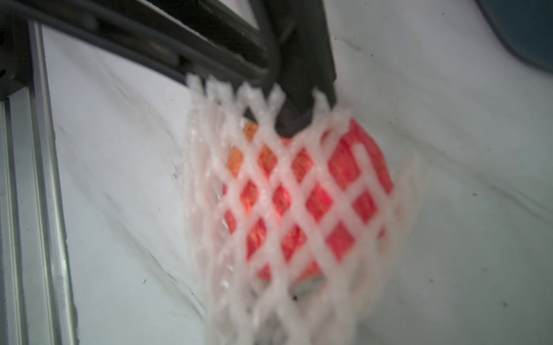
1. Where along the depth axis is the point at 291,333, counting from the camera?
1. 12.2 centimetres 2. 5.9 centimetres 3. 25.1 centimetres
2.
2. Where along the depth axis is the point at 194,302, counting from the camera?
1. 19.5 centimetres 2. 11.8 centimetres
2.
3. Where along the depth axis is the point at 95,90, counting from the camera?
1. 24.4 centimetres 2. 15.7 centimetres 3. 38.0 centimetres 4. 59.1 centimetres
2.
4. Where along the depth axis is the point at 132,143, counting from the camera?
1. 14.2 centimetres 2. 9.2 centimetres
1.
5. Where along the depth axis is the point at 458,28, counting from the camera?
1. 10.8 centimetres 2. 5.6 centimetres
1.
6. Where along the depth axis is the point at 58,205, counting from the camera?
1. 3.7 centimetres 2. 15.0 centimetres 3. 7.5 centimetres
2.
